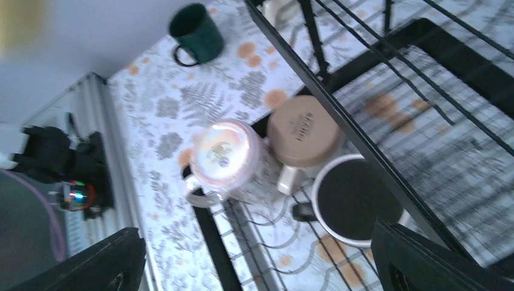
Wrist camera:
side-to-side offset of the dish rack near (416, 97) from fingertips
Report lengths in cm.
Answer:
right: 22.3 centimeters
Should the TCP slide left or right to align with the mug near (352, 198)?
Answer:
right
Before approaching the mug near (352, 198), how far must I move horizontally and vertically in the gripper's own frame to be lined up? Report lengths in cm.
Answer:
right: 7.9 centimeters and down: 6.9 centimeters
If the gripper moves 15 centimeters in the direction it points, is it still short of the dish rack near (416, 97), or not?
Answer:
yep
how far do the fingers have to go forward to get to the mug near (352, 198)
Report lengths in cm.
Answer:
12.1 centimeters
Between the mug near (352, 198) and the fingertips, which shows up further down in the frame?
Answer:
the fingertips
